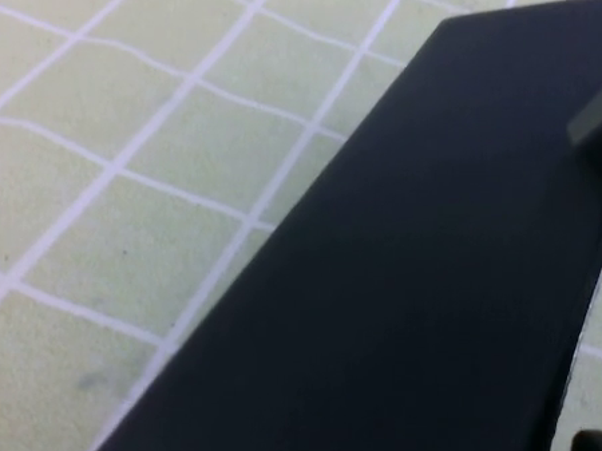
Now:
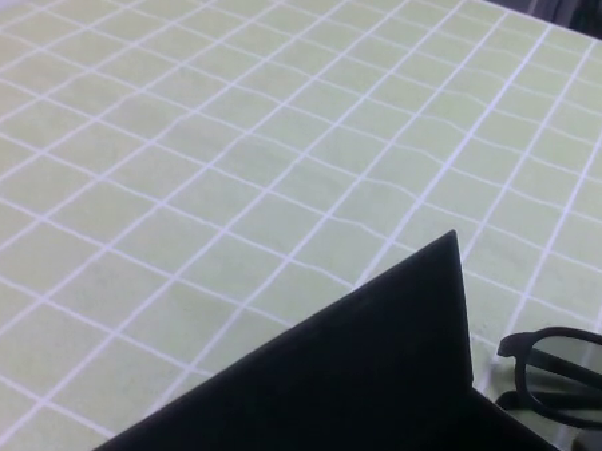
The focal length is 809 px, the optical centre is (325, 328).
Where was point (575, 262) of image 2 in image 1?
out of view
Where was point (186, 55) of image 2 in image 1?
out of view
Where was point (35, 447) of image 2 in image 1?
out of view
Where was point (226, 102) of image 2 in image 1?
out of view
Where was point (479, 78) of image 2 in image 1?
out of view
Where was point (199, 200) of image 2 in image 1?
out of view
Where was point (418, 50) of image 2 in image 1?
out of view
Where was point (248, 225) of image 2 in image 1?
out of view
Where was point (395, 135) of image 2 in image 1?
out of view
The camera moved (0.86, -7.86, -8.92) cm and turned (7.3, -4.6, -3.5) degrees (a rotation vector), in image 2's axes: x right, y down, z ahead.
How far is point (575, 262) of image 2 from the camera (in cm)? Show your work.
Match in image 1: out of view, so can't triangulate
Depth ≈ 45.6 cm
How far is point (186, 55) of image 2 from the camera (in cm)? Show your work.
Match in image 1: out of view, so can't triangulate
Depth ≈ 55.6 cm
